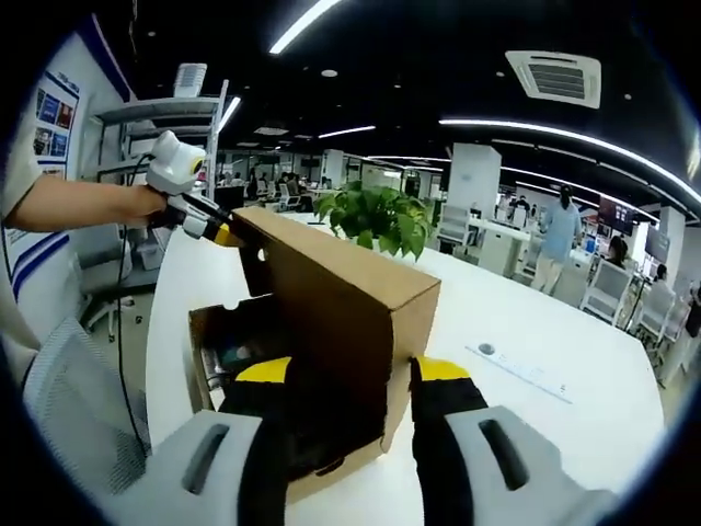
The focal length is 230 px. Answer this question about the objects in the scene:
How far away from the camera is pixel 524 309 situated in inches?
22.83

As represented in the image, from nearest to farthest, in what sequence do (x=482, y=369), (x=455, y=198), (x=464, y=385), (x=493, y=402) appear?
(x=464, y=385), (x=493, y=402), (x=482, y=369), (x=455, y=198)

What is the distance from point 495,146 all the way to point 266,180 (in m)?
6.121

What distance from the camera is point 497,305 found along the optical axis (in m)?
0.604

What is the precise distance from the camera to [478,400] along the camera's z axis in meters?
0.061

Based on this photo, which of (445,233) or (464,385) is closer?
(464,385)

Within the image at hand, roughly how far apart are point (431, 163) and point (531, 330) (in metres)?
5.786

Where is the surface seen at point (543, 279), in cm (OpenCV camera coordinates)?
(215.3, 23.2, 191.8)

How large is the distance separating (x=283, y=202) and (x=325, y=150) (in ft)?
6.432

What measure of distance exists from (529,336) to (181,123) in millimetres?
3467

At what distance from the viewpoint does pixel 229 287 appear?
1.836 ft

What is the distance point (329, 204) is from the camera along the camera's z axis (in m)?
0.711

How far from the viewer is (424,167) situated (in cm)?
543.4

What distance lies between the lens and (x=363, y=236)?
60.7 centimetres

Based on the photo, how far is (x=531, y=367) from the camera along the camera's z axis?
33.5 centimetres

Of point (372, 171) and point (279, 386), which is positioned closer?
point (279, 386)

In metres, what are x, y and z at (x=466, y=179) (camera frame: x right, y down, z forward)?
(2.789, -1.954, 4.905)
